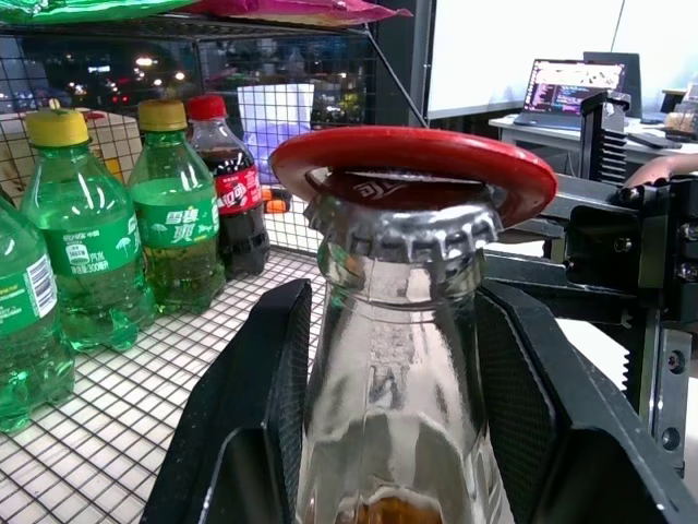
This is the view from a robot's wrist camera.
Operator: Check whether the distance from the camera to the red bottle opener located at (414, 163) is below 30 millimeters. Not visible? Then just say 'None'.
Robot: Nope.
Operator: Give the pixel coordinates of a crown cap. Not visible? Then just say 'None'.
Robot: (404, 234)
